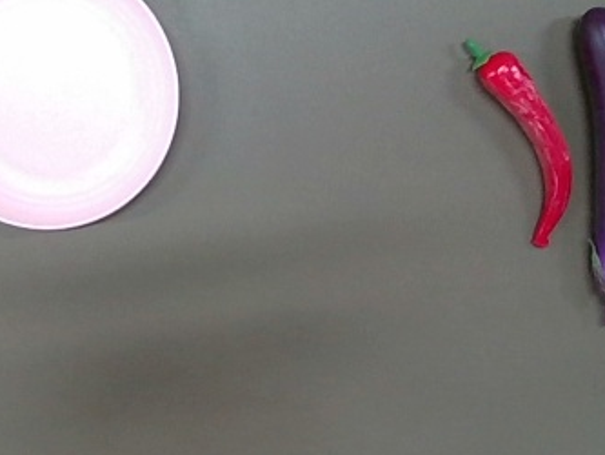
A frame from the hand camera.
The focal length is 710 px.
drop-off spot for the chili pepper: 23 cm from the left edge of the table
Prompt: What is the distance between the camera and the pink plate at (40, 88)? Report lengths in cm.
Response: 50.1

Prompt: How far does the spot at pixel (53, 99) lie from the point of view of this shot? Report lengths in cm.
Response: 50.4

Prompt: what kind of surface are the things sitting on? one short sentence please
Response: they're on a plain, dark grey surface.

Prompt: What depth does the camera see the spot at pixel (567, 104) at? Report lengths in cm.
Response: 58.2

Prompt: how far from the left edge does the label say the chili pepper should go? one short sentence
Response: the label says it should go 23 cm from the left edge.

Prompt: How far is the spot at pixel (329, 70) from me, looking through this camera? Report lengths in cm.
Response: 54.4

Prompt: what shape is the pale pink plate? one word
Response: round

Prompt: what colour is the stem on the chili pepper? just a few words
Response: it's green

